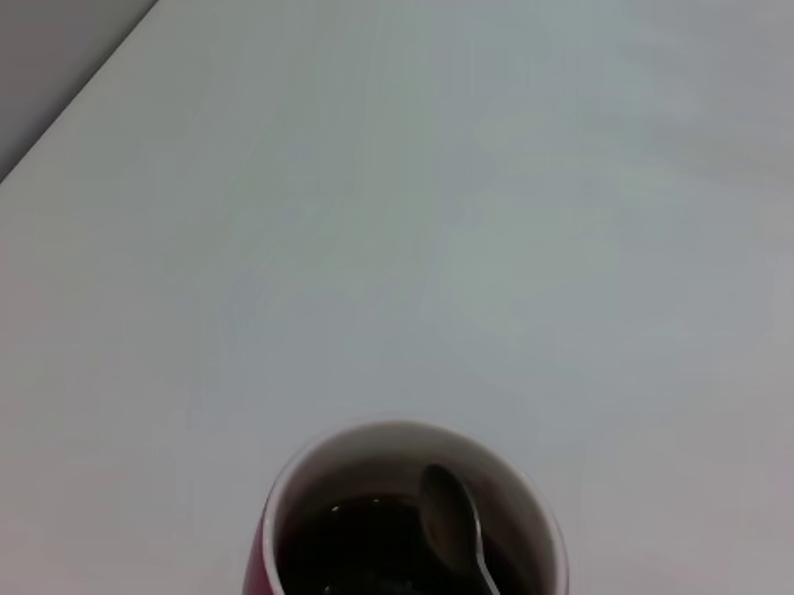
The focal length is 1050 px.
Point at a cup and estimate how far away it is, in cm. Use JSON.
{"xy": [284, 514], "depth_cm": 30.0}
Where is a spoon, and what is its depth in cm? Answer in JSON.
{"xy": [452, 519], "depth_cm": 30.8}
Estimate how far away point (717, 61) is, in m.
0.542
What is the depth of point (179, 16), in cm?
56.8
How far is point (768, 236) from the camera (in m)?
0.461
